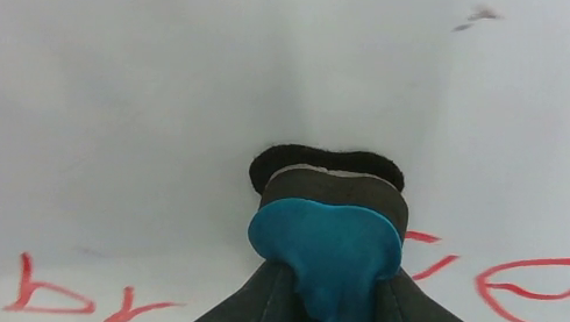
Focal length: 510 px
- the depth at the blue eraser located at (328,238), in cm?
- ~11.9 cm.
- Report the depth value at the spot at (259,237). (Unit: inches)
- ~4.9 in.
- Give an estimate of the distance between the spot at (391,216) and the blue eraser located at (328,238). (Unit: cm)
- ~1.6 cm.
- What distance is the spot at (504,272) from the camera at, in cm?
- ~15.4 cm.
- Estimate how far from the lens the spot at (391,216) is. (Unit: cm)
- ~12.1 cm.
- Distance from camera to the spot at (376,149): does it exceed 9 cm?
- Yes.
